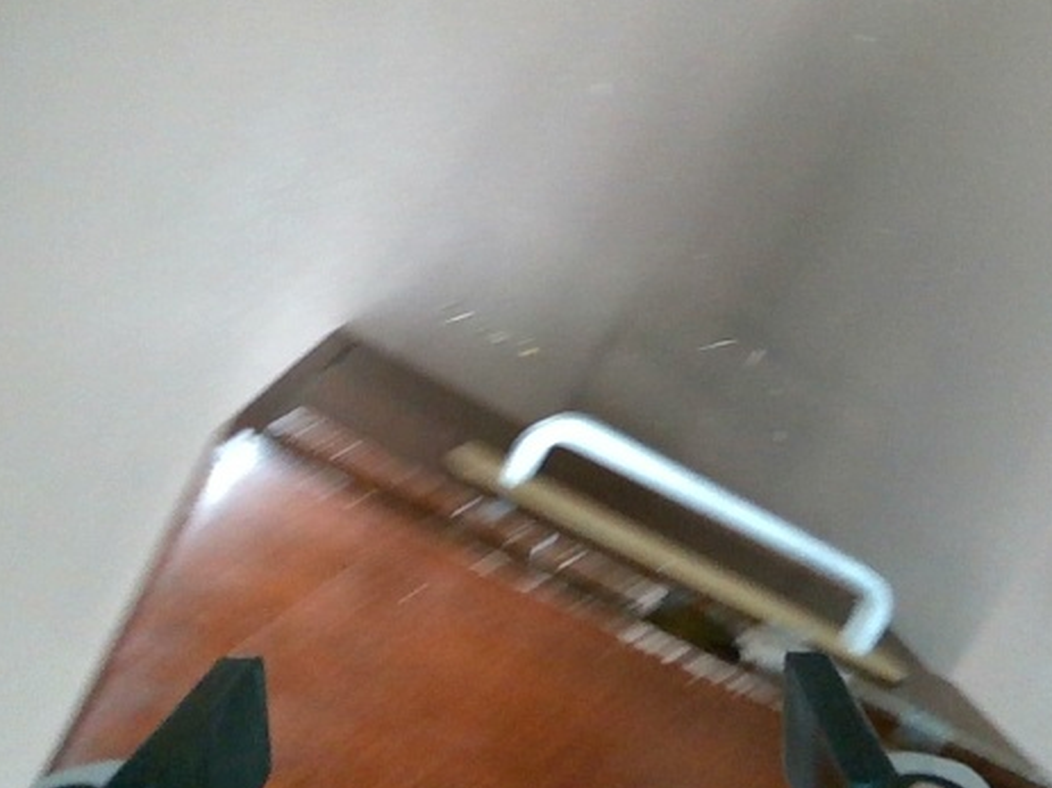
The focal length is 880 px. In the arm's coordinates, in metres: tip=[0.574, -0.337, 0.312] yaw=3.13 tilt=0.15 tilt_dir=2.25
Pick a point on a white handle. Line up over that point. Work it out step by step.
White handle: at (585, 437)
Where the gripper would land: (503, 354)
Gap right in the picture: about 0.029 m
Gap up in the picture: about -0.003 m
Picture right, in the arm's axes = (cos(yaw), sin(yaw)) = (cos(3.13), sin(3.13)) = (-1.000, 0.012)
Picture up, in the arm's axes = (-sin(yaw), cos(yaw)) = (-0.012, -1.000)
Move = gap right * picture right + gap up * picture up = 0.029 * (-1.000, 0.012) + (-0.003) * (-0.012, -1.000) = (-0.029, 0.003) m
Target = tip + move = (0.574, -0.337) + (-0.029, 0.003) = (0.545, -0.334) m
Length of the move = sqrt((-0.029)^2 + 0.003^2) = 0.029 m
Already lined up (within 0.02 m)? 0.029 >= 0.02, so no
